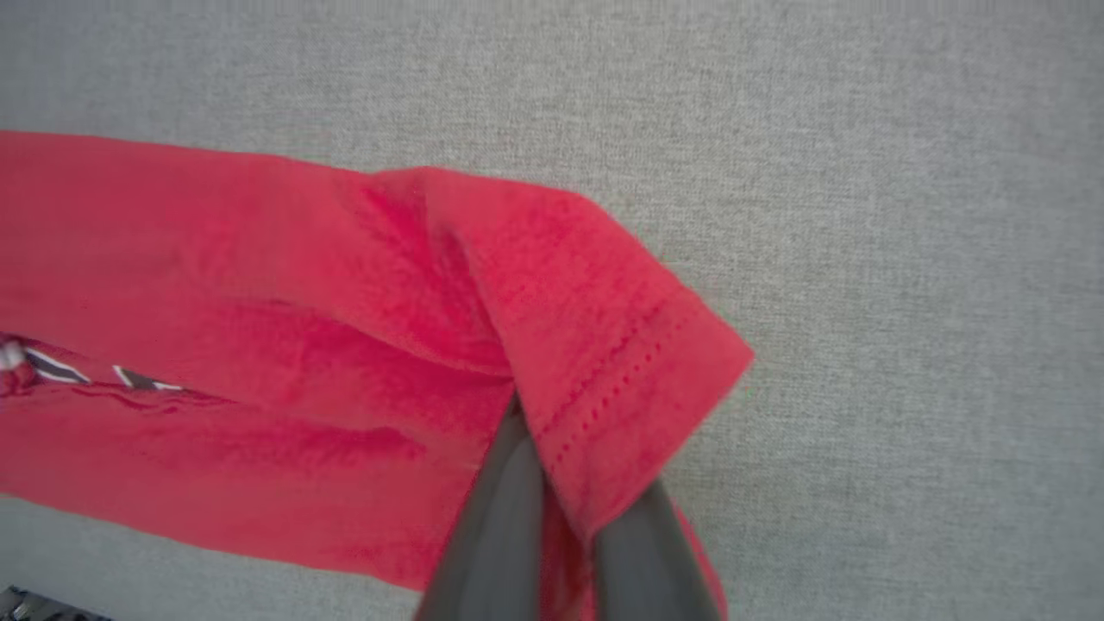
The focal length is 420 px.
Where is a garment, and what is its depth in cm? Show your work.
Position in the image: (260, 303)
Edge pixels: (307, 565), (392, 170)
Size in the image = √((392 − 307)² + (565 − 170)²) = 404 px
Physical size ≈ 14.4 cm
Distance = focal length × physical size / size in the image = 420 × 14.4 / 404 = 15.0 cm
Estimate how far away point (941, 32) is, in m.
0.129
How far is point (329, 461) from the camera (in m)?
0.145
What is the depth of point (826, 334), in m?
0.129
